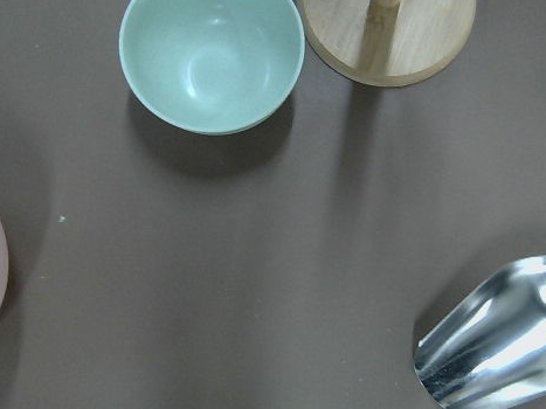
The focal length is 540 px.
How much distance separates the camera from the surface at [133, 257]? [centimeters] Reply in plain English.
The surface at [133, 257] lies at roughly 44.0 centimeters from the camera.
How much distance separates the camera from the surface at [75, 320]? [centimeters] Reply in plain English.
The estimated depth of the surface at [75, 320] from the camera is 43.5 centimeters.
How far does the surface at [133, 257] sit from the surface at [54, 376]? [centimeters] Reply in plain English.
The surface at [54, 376] and the surface at [133, 257] are 11.0 centimeters apart.
